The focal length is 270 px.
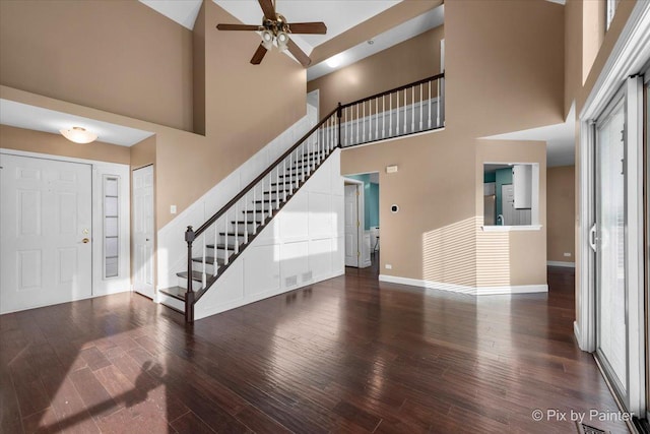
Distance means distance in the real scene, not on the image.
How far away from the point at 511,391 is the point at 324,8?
7003mm

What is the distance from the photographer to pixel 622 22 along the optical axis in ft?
5.28

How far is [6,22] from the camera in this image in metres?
3.35

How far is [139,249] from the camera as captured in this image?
4.75m

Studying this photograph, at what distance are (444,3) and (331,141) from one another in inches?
130

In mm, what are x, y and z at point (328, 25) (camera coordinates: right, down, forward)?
(83, -4483, 6391)

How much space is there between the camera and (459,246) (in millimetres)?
4672

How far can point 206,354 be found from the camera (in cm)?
269

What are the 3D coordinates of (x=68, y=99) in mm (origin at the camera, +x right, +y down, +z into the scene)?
(-3588, -1648, 3809)

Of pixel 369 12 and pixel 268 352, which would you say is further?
pixel 369 12

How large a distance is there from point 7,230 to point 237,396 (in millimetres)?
4319

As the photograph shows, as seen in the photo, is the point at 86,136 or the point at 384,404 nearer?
the point at 384,404

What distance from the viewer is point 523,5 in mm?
4090

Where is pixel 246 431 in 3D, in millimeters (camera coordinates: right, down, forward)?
(-492, 1340, 1702)

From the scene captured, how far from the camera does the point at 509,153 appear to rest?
4586mm

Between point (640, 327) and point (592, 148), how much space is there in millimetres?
1698

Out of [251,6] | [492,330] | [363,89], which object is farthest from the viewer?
[363,89]

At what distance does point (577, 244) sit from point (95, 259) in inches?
265

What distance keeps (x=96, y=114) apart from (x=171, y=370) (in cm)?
350

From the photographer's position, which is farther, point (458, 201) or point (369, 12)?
point (369, 12)

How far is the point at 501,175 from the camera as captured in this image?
748 centimetres

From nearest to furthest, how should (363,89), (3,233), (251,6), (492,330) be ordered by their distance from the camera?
1. (492,330)
2. (3,233)
3. (251,6)
4. (363,89)

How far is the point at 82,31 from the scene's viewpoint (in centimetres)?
392
